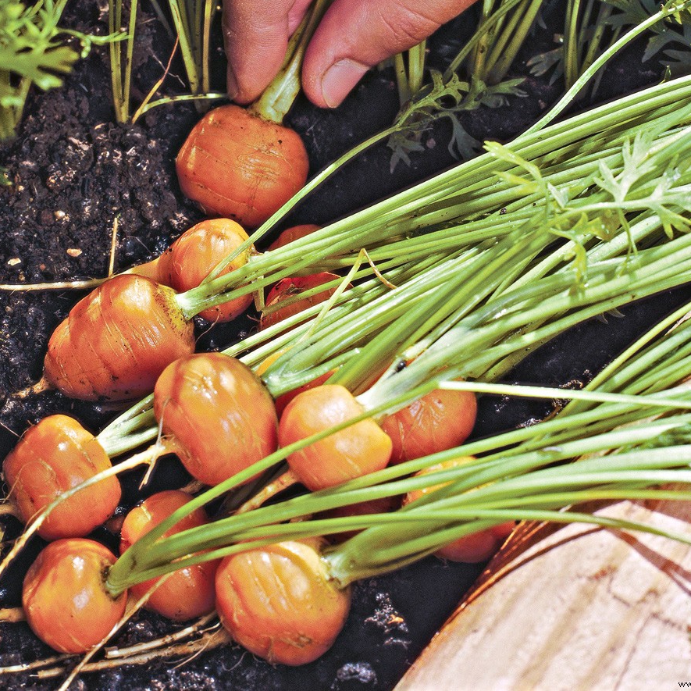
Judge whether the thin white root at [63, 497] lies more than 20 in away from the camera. no
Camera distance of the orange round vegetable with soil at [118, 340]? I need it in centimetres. Its depth is about 27.5 cm.
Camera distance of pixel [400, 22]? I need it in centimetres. Roughly 29.1 cm.
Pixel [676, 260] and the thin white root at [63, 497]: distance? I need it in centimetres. Best guess: 14.2 cm.
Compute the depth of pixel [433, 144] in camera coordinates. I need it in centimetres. Looks like 32.1 cm.
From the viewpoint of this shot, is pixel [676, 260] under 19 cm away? no
